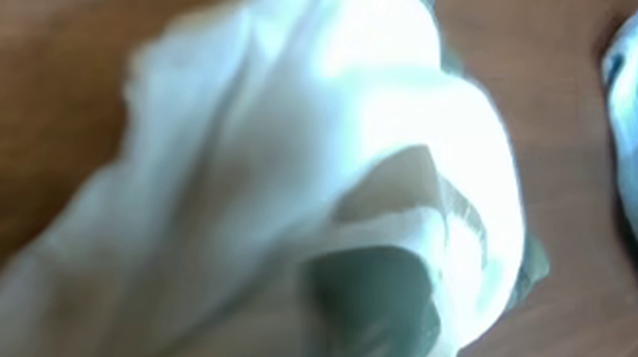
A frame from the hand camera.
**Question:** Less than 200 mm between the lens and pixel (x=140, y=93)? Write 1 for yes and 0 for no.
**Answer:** 1

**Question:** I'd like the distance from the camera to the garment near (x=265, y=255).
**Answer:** 122 mm.

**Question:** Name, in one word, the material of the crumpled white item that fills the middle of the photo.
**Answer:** Fabric

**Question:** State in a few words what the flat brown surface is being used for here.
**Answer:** Holding up the items on it

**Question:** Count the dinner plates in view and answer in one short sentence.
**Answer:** There are no dinner plates in view.

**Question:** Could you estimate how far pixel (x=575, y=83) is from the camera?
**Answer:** 329 mm.

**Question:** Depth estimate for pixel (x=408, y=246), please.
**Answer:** 122 mm.

